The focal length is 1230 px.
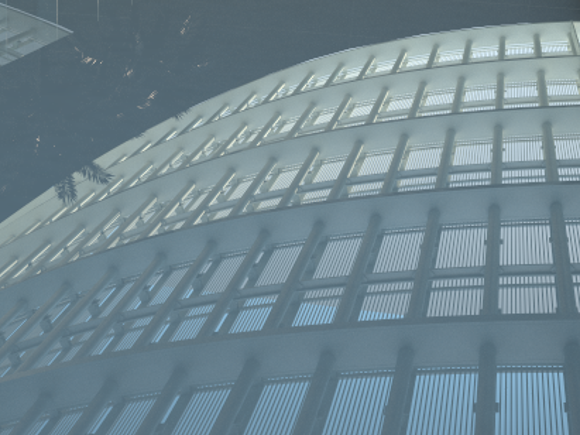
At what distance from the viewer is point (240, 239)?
5401mm

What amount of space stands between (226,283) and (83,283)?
0.56 metres

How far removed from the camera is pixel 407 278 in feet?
16.6

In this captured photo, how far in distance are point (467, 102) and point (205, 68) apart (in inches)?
76.1

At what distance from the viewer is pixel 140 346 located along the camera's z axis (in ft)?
13.8

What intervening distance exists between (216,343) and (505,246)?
1.79 meters

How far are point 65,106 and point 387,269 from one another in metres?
3.23

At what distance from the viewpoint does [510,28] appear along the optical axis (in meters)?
11.8

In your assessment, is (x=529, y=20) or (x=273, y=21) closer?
(x=273, y=21)

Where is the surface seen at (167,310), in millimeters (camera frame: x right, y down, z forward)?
(-454, 342, 4543)

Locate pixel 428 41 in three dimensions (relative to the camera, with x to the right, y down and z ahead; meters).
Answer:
(1.16, -1.46, 10.89)

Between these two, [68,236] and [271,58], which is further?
[271,58]

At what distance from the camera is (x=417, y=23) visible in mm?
11878

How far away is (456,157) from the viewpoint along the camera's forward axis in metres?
7.05

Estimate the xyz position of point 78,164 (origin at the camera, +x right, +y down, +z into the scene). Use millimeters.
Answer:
(-1099, -271, 6417)

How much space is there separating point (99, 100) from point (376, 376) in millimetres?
4281

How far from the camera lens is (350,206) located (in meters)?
5.99

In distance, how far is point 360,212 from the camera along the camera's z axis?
5.91m

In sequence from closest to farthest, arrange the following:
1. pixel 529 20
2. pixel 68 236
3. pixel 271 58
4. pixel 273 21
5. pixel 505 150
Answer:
pixel 68 236, pixel 505 150, pixel 271 58, pixel 273 21, pixel 529 20

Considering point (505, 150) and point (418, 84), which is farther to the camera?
point (418, 84)

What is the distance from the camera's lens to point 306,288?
4862mm

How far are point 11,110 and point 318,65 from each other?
280 cm

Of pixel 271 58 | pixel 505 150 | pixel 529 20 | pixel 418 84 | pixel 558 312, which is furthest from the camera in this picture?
pixel 529 20
